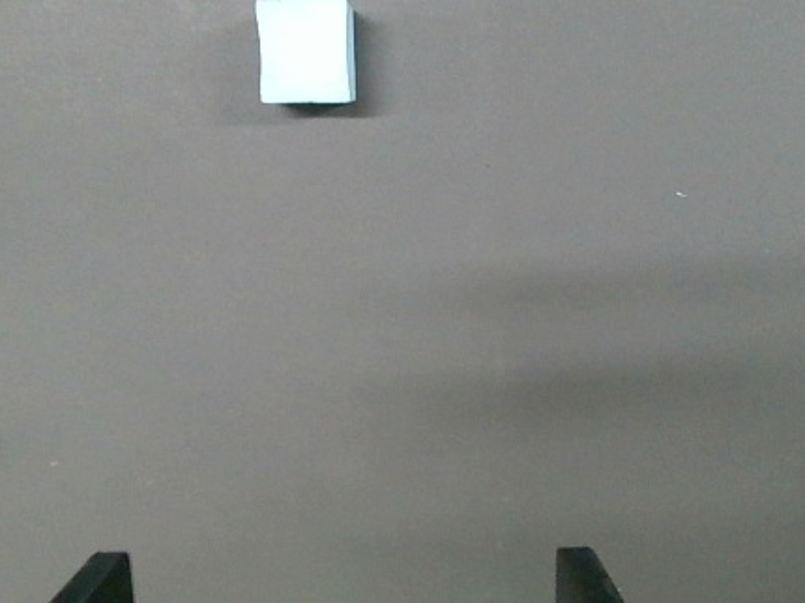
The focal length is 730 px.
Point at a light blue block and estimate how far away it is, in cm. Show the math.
Location: (306, 34)
Opposite edges: (305, 1), (307, 102)
Apparent size = √((307 - 305)² + (102 - 1)²) = 101 px
True size ≈ 6.1 cm
Depth = focal length × true size / apparent size = 730 × 6.1 / 101 = 44.1 cm
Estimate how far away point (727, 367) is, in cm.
57.4
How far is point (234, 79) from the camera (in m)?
0.517
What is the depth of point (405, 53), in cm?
51.0
